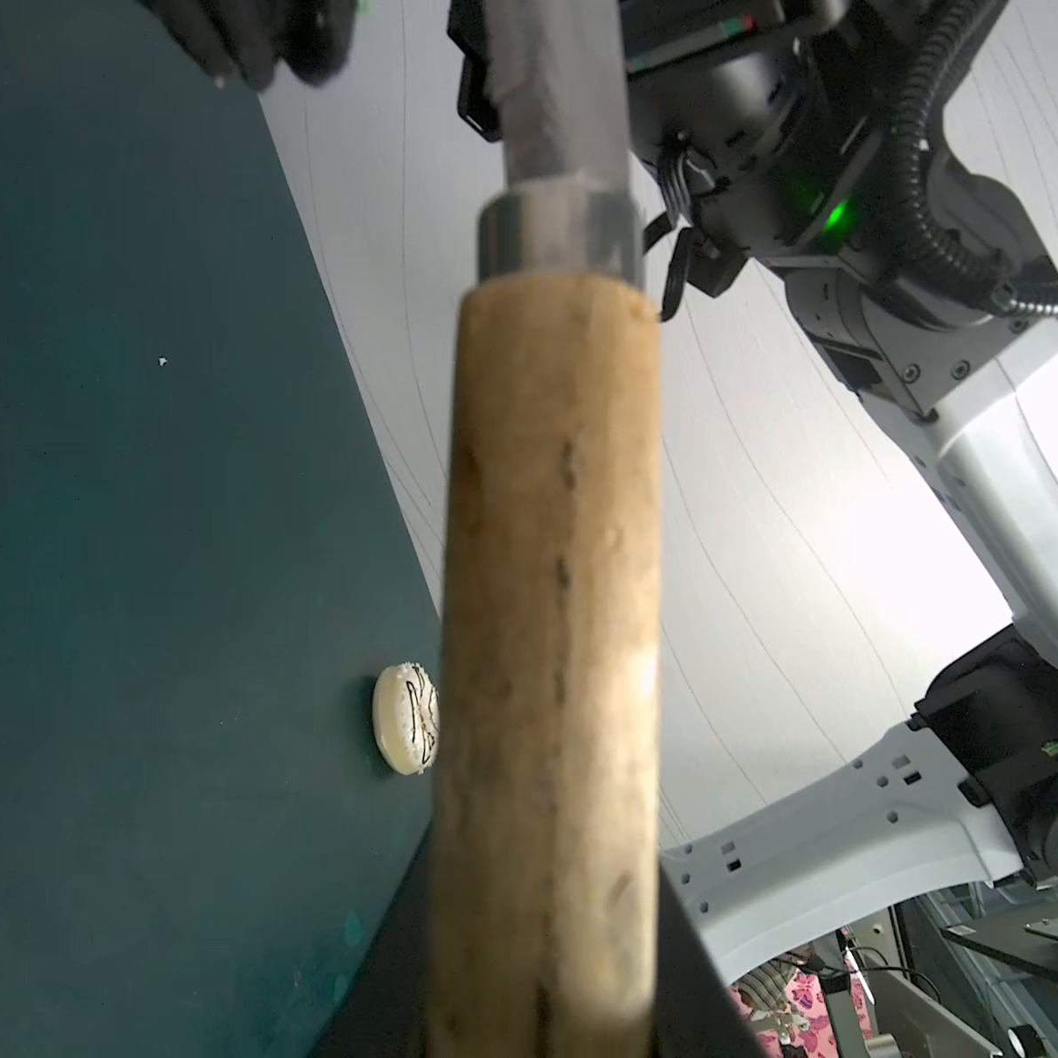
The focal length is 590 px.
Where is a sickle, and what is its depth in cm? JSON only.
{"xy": [552, 641], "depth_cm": 5.2}
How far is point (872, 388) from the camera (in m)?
0.256
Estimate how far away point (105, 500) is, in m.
0.231
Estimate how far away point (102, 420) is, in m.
0.241
